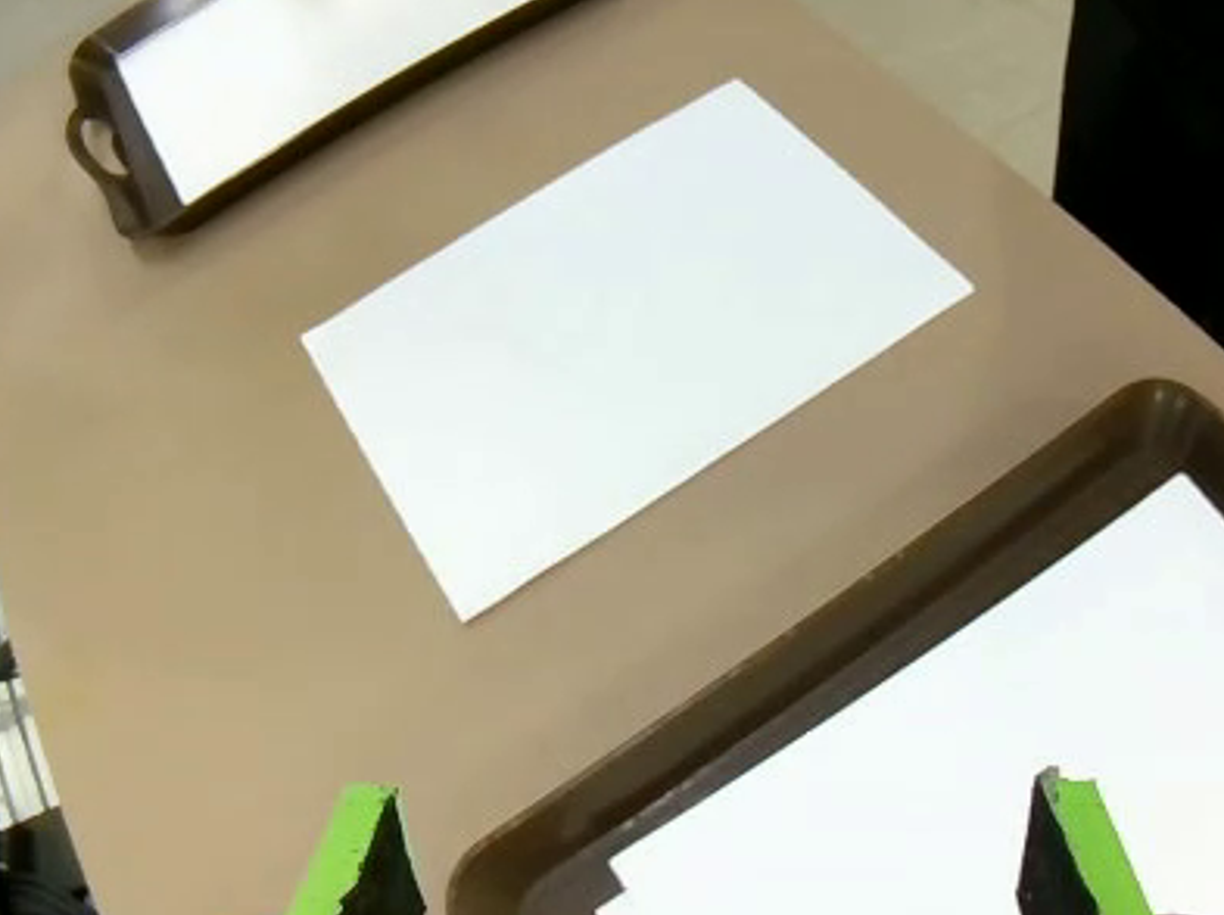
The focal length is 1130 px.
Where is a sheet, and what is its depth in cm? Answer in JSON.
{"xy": [552, 371], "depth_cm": 55.8}
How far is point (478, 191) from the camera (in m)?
0.63
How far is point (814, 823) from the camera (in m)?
0.43
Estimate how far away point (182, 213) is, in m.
0.63
